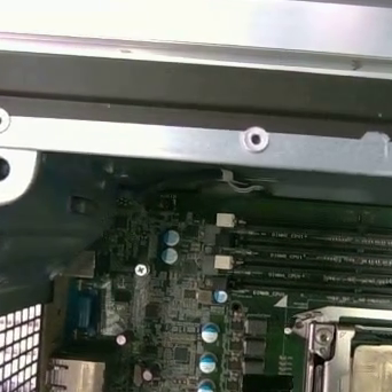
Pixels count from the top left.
Of the two, the cpu cover at (328, 365) and the surface at (223, 155), which one is farther back?

The cpu cover at (328, 365).

How much distance lies between the cpu cover at (328, 365) and the surface at (82, 303), point to point?

Approx. 126 millimeters.

the surface at (48, 264) vs the surface at (158, 105), which is further away

The surface at (48, 264).

does the camera sit more than 430 millimeters from the surface at (82, 303)
(Y/N)

N.

What's nearer the camera in this picture, the surface at (26, 362) or the surface at (258, 325)?

The surface at (26, 362).

